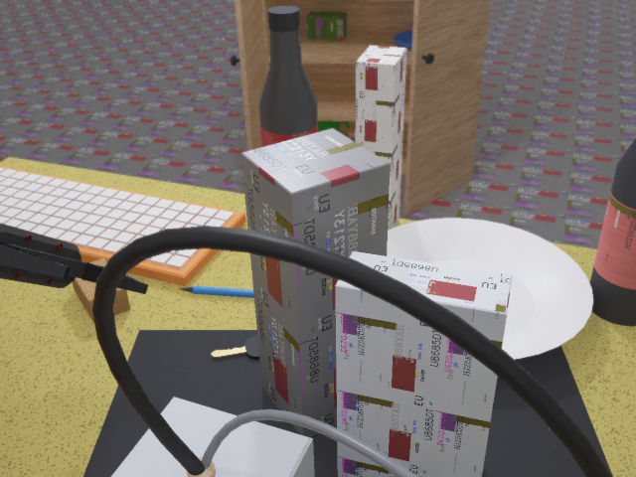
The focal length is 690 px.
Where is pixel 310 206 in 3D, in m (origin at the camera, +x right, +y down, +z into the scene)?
(-0.004, -0.019, 0.411)

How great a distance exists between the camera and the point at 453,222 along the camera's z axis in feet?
2.379

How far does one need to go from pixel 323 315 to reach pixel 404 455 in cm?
10.5

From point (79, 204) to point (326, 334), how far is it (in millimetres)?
435

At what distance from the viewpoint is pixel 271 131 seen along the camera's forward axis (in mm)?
702

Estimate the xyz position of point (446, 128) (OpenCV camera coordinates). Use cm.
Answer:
(37.1, -31.6, 199.9)

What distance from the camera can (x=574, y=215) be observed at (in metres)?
2.011

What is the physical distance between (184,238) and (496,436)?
13.09 inches

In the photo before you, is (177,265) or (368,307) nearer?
(368,307)

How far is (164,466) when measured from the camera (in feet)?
1.380

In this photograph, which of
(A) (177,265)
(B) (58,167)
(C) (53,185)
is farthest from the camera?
(B) (58,167)

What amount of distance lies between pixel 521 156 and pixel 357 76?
182.4cm

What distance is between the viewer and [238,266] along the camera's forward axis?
0.706 metres

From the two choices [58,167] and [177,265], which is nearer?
[177,265]

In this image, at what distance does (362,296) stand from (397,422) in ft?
0.321

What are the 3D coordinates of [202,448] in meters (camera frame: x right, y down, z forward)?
(-0.072, 0.131, 0.431)

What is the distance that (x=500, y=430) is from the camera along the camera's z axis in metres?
0.517

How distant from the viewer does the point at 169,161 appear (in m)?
2.375

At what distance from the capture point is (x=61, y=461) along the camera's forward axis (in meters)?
0.502

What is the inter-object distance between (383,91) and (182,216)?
26.5 centimetres

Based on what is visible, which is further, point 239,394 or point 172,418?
point 239,394

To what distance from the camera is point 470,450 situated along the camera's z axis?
0.432 m

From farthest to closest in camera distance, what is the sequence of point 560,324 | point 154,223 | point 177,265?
point 154,223, point 177,265, point 560,324
